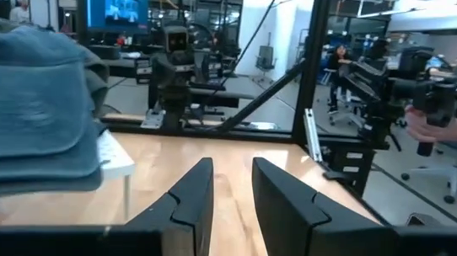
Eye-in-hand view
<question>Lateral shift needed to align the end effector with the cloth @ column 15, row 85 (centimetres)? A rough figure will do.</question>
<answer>14 centimetres to the left</answer>
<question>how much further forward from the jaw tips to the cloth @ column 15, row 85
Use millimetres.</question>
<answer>84 millimetres</answer>
